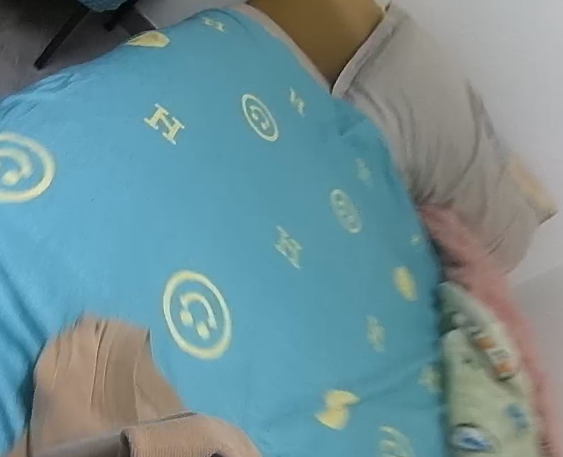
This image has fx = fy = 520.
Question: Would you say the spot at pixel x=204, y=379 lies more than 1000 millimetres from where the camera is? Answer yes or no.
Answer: no

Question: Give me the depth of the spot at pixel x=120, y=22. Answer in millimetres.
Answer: 1319 millimetres

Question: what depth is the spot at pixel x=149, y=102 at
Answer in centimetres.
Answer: 54.7 centimetres

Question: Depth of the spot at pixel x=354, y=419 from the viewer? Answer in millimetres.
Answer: 572 millimetres

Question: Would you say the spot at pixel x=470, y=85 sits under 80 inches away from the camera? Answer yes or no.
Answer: yes

